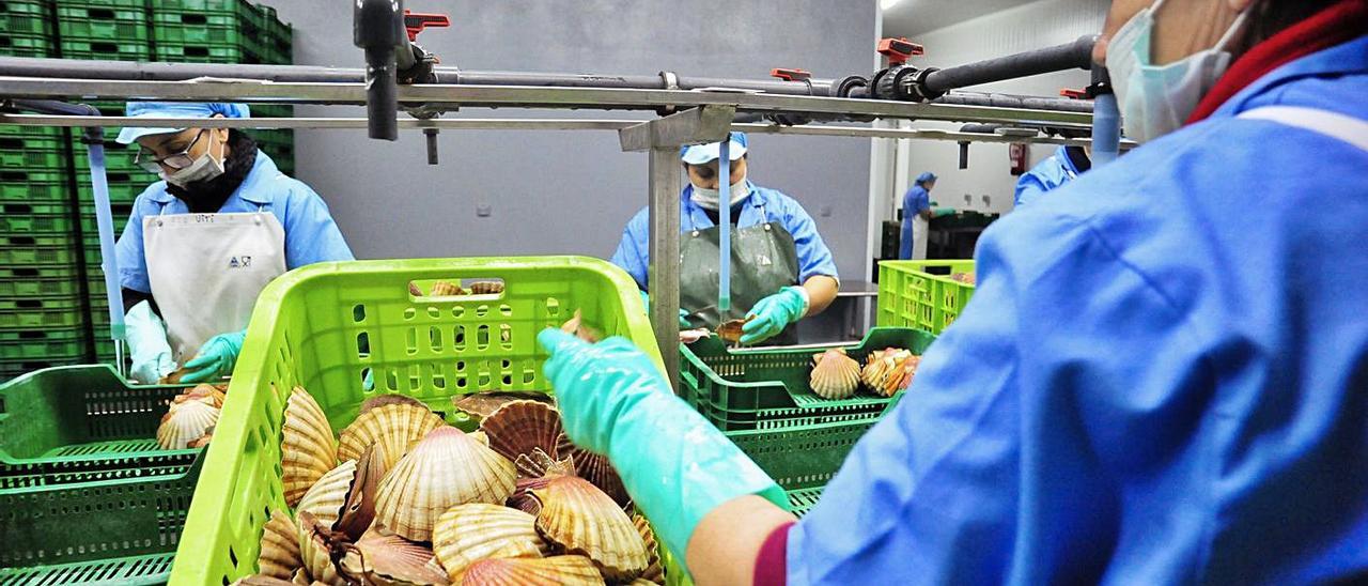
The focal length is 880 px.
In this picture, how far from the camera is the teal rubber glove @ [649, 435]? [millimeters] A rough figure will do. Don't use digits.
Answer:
eight hundred forty-five millimetres
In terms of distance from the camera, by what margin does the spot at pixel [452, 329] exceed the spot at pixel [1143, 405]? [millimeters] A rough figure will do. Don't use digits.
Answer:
six hundred forty-eight millimetres
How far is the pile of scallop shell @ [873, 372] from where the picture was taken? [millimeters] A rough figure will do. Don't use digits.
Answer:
one thousand seven hundred thirteen millimetres
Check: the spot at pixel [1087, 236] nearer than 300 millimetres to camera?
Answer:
no
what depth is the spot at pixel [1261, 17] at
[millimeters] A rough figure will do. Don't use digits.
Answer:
six hundred forty-nine millimetres
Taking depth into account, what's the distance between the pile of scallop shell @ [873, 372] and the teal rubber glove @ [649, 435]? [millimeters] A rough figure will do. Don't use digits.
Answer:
nine hundred fifty-seven millimetres
